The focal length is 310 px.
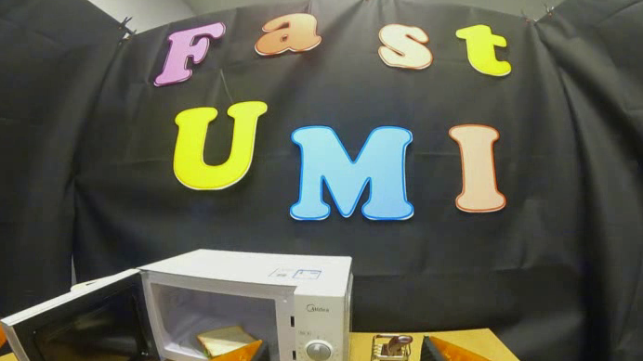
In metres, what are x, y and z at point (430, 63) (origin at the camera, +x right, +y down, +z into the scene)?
(0.359, -0.468, 0.907)

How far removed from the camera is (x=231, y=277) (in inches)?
19.25

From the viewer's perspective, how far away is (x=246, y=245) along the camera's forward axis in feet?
2.793

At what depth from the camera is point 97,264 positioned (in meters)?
0.875

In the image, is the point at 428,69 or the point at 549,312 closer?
the point at 549,312

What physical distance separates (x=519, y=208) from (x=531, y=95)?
47.5cm

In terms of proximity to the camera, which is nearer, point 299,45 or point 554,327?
point 554,327

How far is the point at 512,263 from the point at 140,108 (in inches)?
56.79

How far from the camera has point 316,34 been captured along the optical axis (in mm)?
970

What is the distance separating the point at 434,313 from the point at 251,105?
0.925 meters

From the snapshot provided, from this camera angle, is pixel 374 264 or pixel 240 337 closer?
pixel 240 337

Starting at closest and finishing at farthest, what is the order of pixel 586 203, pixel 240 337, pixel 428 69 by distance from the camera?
1. pixel 240 337
2. pixel 586 203
3. pixel 428 69

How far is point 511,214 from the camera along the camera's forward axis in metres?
0.771

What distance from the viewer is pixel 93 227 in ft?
2.969

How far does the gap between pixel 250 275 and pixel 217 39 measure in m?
1.020

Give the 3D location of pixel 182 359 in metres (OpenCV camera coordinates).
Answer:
(-0.290, 0.390, 0.448)

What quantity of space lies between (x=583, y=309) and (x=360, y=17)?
139.8 centimetres

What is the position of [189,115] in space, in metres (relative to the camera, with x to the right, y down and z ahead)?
(-0.460, -0.269, 0.953)

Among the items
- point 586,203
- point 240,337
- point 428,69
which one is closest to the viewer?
point 240,337

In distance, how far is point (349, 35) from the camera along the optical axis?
3.140 ft

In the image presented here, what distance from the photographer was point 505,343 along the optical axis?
65.5 centimetres

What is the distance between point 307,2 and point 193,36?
0.479m

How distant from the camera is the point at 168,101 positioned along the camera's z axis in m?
0.978
